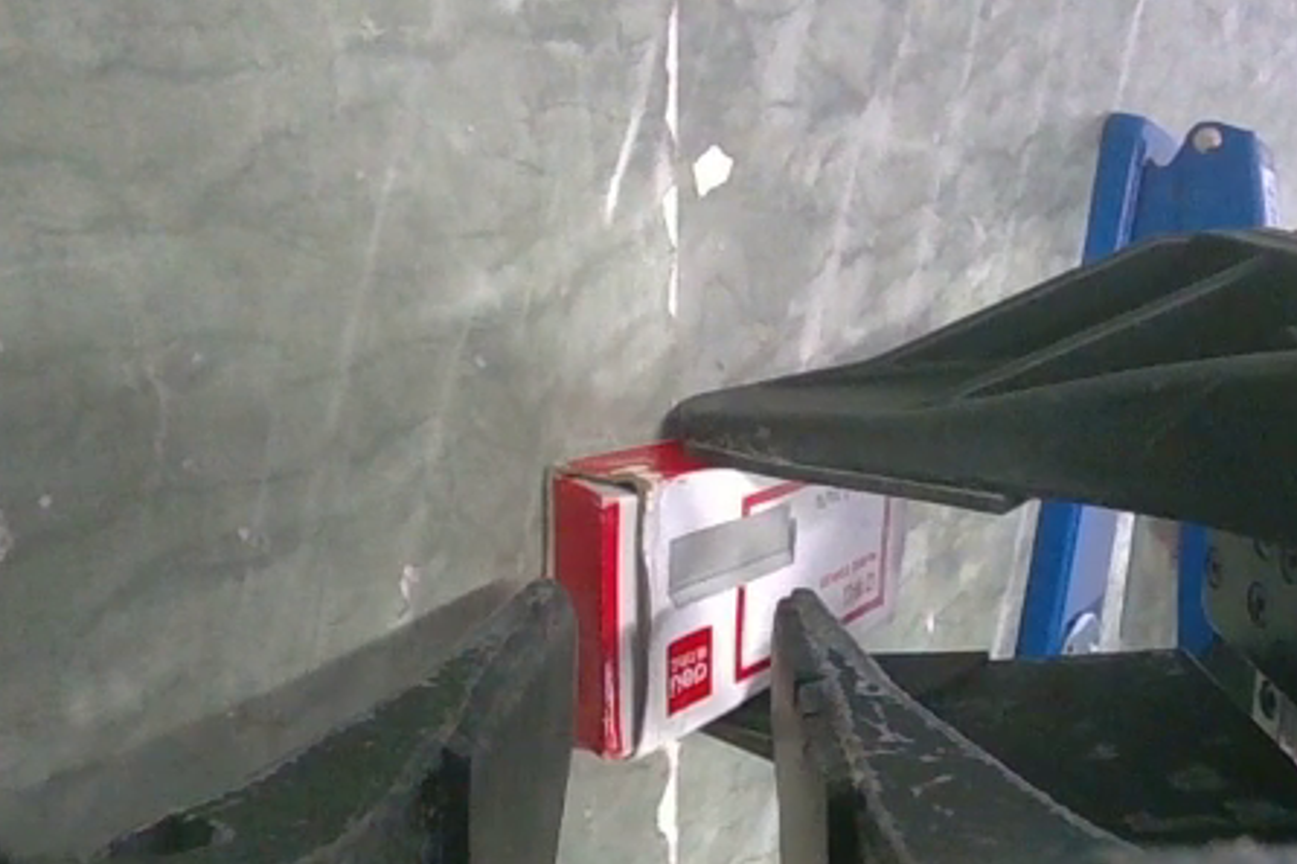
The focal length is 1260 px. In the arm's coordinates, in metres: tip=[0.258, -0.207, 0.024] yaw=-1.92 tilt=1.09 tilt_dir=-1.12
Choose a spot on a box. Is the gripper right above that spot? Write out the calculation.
Box: pixel (684, 542)
Spot straight below the gripper: (602, 595)
Gap right in the image ≈ 0.016 m
Gap up in the image ≈ 0.004 m
Image right, in the arm's axes = (cos(yaw), sin(yaw)) = (cos(-1.92), sin(-1.92)) = (-0.342, -0.940)
Image up, in the arm's axes = (-sin(yaw), cos(yaw)) = (0.940, -0.342)
Move = gap right * image right + gap up * image up = 0.016 * (-0.342, -0.940) + 0.004 * (0.940, -0.342) = (-0.002, -0.016) m
Target = tip + move = (0.258, -0.207) + (-0.002, -0.016) = (0.256, -0.223) m
Length of the move = sqrt((-0.002)^2 + (-0.016)^2) = 0.016 m
Lined up (within 0.02 m)? 0.016 < 0.02, so yes
